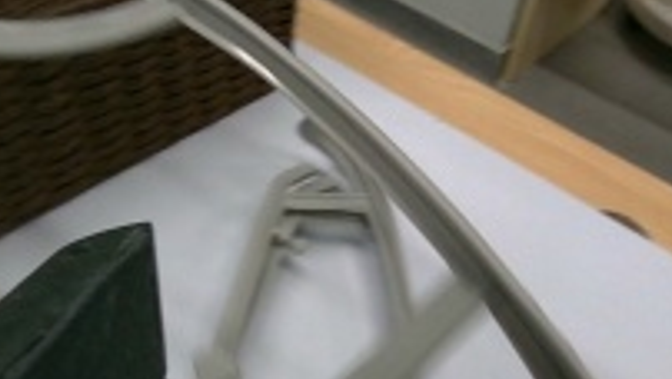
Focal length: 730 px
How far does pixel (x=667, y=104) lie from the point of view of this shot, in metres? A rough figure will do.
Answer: Estimated at 1.72 metres.
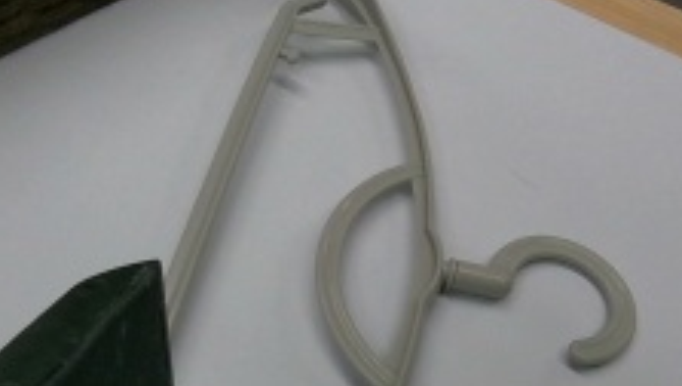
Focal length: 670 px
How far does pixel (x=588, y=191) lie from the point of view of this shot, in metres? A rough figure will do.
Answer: Estimated at 0.32 metres.
